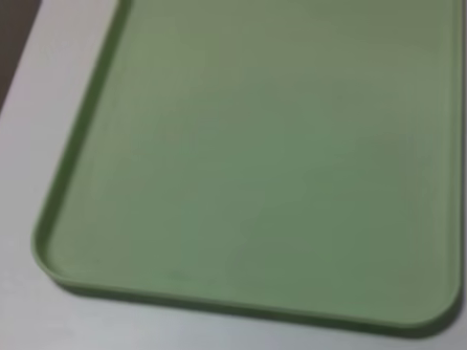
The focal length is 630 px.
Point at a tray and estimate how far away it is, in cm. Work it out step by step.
Position in the image: (265, 157)
Edge pixels: (60, 165), (460, 168)
Span in the image = √((460 - 60)² + (168 - 165)²) = 400 px
Real span ≈ 27.2 cm
Distance = focal length × real span / span in the image = 630 × 27.2 / 400 = 42.8 cm
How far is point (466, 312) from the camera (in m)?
0.380
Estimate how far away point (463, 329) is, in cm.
37.5
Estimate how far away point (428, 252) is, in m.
0.401
